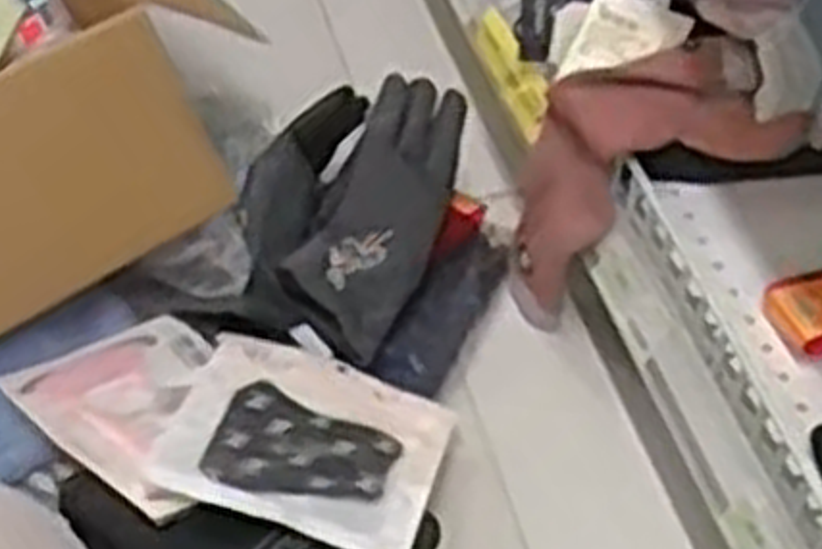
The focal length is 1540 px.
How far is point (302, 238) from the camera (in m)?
1.06
